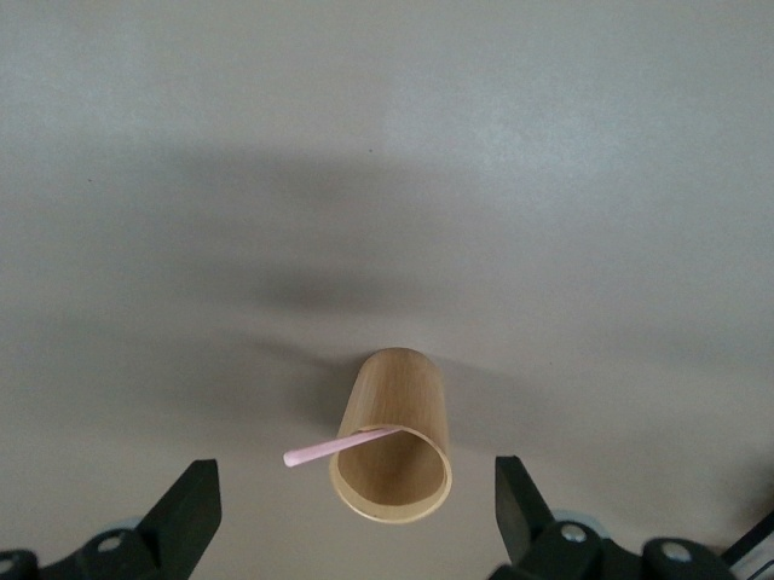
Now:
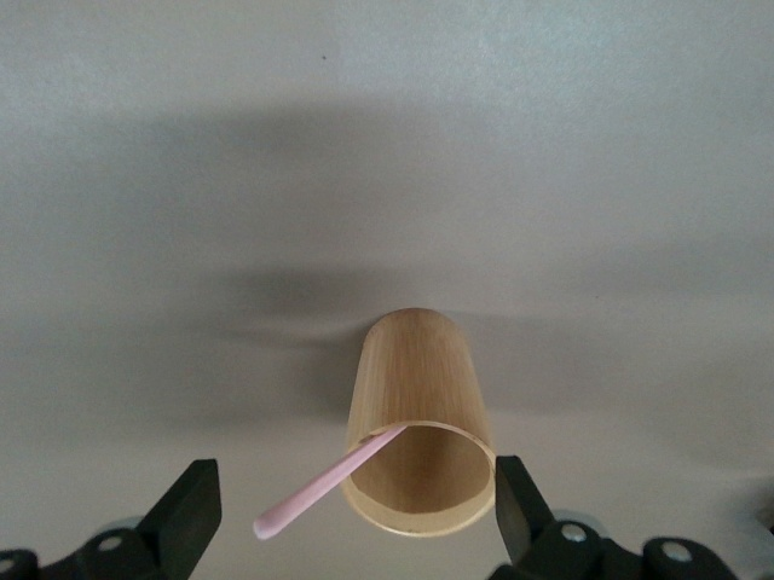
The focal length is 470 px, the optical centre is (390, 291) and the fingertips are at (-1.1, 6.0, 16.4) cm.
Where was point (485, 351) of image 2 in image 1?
[456, 392]
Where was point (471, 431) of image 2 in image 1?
[436, 443]
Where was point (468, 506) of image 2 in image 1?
[423, 504]
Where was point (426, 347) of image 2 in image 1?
[410, 376]
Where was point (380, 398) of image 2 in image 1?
[370, 405]
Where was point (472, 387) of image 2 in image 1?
[439, 412]
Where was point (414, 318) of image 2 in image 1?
[404, 354]
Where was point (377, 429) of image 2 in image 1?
[365, 427]
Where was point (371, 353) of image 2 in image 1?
[366, 376]
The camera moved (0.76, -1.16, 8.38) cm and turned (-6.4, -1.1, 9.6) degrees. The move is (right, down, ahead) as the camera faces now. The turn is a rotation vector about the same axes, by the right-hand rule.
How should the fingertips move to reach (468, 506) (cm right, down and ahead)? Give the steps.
Match in image 1: (423, 504)
Lens distortion: small
With the camera's turn undone = (423, 504) rotated by (6.4, 1.1, -9.6) degrees = (460, 435)
Disparity in y = 435 − 506 = -71 px
Pixels from centre = 435 − 291 = 144 px
Depth = (focal length × move down − pixels from centre × move ahead) / disparity = (470 × (-1.16) − 144 × 8.38) / (-71) = (-545.2 − 1206.72) / (-71) = -1751.92 / (-71) = 24.7 cm
Right of the camera ≈ 4.2 cm
Down from the camera ≈ 11.5 cm
Offset = (right, down, depth) − fingertips = (4.2, 11.5, 24.7) − (-1.1, 6.0, 16.4) = (5.3, 5.5, 8.3) cm
Would closing now pinch that exact spot? no
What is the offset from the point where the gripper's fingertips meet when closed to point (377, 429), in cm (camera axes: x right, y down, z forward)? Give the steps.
Match in image 1: (365, 427)
Lens distortion: small
With the camera's turn undone = (365, 427) rotated by (6.4, 1.1, -9.6) degrees = (393, 373)
Disparity in y = 373 − 429 = -56 px
Pixels from centre = 373 − 291 = 82 px
Depth = (focal length × move down − pixels from centre × move ahead) / disparity = (470 × (-1.16) − 82 × 8.38) / (-56) = (-545.2 − 687.16) / (-56) = -1232.36 / (-56) = 22.0 cm
Right of the camera = (x − centre x) × depth / focal length = (377 − 390) × 22.0 / 470 = -0.6 cm
Down from the camera = (y − centre y) × depth / focal length = (429 − 291) × 22.0 / 470 = 6.5 cm
Offset = (right, down, depth) − fingertips = (-0.6, 6.5, 22.0) − (-1.1, 6.0, 16.4) = (0.5, 0.5, 5.6) cm
Would closing now pinch that exact spot? no
